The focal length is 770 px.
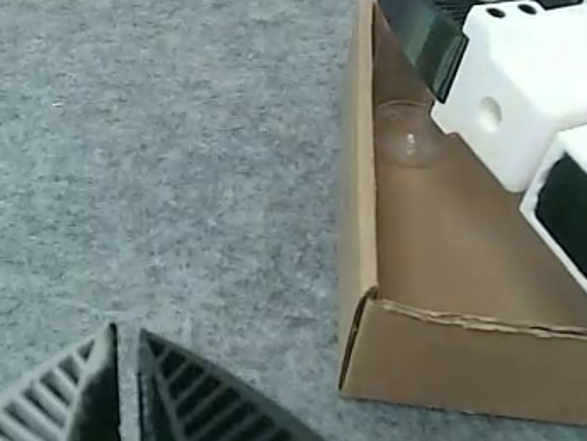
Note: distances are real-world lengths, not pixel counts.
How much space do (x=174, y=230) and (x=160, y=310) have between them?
0.039 metres

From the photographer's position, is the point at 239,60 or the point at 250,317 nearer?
the point at 250,317

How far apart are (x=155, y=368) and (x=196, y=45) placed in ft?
0.943

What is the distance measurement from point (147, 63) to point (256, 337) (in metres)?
0.166

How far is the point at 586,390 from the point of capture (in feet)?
0.756

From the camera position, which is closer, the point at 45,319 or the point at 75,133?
the point at 45,319

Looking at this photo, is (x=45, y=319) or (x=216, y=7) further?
(x=216, y=7)

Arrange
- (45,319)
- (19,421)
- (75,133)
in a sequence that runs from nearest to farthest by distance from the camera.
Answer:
(19,421)
(45,319)
(75,133)

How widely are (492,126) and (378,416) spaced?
9.4cm

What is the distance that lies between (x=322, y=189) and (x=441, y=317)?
0.371 feet

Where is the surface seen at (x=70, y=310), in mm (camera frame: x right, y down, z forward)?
(-78, 32, 261)

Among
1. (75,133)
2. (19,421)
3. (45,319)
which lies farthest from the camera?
(75,133)

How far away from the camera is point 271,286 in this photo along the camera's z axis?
0.907ft

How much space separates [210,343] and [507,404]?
94 millimetres

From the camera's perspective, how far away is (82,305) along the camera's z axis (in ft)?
0.863

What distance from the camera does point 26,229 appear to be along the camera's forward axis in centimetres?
28.6

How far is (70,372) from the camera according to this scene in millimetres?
112

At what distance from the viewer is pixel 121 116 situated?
0.336 meters

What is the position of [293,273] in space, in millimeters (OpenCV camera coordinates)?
(0, 19, 282)

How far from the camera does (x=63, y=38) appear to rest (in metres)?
0.375

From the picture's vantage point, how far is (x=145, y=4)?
40.1 centimetres

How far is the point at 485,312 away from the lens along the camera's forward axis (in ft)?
0.905

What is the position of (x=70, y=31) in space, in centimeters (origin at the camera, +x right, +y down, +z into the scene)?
(-11.3, -9.6, 38.0)
